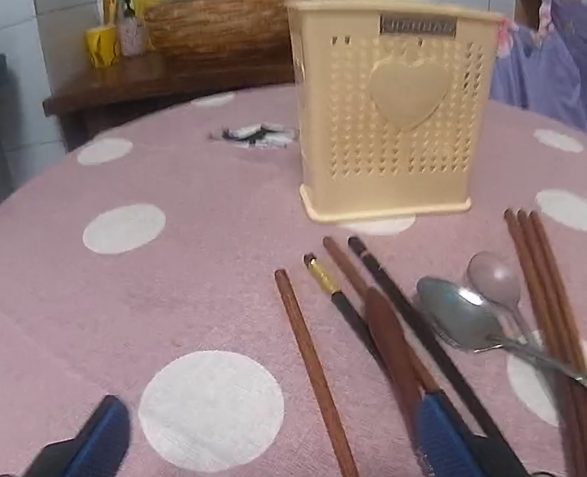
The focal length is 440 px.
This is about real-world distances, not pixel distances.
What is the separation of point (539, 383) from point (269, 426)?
13.8cm

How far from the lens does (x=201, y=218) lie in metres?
0.34

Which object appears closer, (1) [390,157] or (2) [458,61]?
(2) [458,61]

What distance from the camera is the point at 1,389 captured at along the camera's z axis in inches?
7.63

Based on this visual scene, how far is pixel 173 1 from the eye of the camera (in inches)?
32.06

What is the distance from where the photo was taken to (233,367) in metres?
0.21

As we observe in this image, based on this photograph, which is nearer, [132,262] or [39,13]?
[132,262]

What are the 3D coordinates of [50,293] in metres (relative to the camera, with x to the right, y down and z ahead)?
(-0.164, 0.035, 0.263)

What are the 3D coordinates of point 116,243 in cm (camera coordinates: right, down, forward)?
(-13.2, 0.2, 31.1)

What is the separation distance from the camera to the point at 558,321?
22.1 centimetres

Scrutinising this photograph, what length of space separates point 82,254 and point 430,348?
0.816ft

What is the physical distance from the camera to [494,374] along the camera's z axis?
0.654 ft

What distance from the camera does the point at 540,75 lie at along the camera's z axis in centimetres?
81.2

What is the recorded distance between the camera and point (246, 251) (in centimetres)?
29.6

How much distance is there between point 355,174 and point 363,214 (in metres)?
0.03

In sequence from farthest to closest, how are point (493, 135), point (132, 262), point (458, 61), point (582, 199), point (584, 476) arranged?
point (493, 135)
point (582, 199)
point (132, 262)
point (458, 61)
point (584, 476)

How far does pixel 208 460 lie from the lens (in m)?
0.17

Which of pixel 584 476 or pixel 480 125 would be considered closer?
pixel 584 476

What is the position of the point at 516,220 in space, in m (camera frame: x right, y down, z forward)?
(0.174, -0.017, 0.312)

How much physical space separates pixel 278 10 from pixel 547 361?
0.82 m

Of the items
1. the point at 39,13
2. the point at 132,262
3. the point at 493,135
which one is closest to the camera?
the point at 132,262

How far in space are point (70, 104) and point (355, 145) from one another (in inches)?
29.00

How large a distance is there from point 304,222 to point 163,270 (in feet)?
0.35
